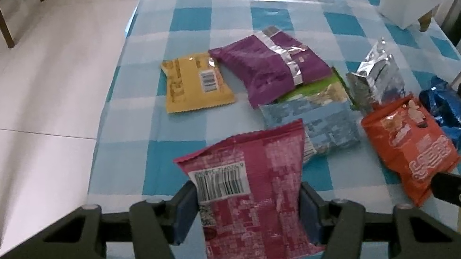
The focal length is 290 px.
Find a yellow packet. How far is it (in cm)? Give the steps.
Location: (195, 85)
Edges: (166, 86), (222, 77)
Apparent span = sqrt((222 - 166)^2 + (86 - 77)^2) = 57 px
Physical span: about 5.8 cm
Depth = focal length * physical span / apparent span = 290 * 5.8 / 57 = 29.5 cm
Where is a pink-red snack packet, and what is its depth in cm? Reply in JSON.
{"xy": [246, 177], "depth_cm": 14.3}
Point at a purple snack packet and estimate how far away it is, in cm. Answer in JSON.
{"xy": [270, 61], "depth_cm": 28.7}
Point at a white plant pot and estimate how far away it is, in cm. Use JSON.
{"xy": [404, 2], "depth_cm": 40.1}
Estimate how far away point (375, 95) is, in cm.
26.9
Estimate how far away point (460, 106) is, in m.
0.271
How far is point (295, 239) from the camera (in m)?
0.138
